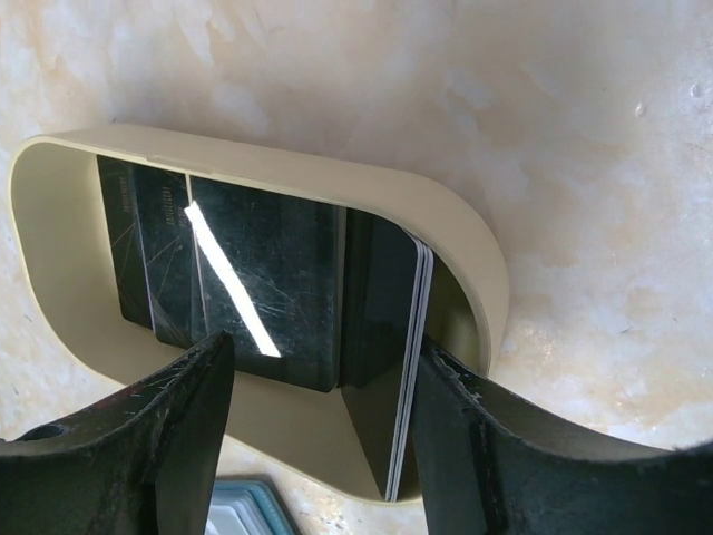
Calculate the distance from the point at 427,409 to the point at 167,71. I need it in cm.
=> 15.5
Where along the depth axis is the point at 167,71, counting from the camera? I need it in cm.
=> 18.0
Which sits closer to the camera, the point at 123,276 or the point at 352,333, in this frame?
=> point at 352,333
